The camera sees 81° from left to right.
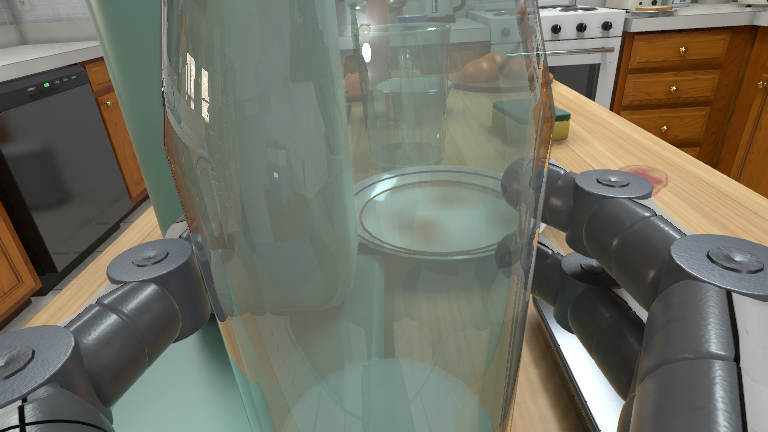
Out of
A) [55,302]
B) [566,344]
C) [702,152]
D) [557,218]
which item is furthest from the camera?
[702,152]

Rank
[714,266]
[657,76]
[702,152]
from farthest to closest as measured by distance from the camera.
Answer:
[702,152]
[657,76]
[714,266]

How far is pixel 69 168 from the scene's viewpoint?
1882 millimetres

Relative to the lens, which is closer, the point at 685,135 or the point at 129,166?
the point at 685,135

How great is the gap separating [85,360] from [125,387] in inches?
0.42

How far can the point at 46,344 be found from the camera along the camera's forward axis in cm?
7.7

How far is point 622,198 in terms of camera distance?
0.09 m

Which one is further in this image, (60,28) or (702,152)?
(60,28)

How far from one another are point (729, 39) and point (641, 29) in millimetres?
393

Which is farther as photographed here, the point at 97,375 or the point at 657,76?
the point at 657,76

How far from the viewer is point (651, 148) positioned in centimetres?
50.2

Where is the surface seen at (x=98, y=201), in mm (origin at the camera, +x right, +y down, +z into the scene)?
(-1310, -67, 2054)

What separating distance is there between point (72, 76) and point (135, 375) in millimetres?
2315

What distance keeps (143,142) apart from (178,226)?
10.6 cm

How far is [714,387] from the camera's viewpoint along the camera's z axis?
0.160ft

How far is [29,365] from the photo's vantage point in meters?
0.07

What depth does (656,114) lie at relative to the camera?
201.0cm

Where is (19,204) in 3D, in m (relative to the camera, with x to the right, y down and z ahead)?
(-1.346, -0.042, 1.654)

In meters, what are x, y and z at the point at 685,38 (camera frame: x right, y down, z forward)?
(1.254, -0.738, 1.862)

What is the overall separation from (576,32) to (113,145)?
2.24m

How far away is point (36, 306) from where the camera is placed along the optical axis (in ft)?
5.87

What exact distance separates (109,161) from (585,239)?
2.48 metres

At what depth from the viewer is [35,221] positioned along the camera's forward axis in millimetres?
1691
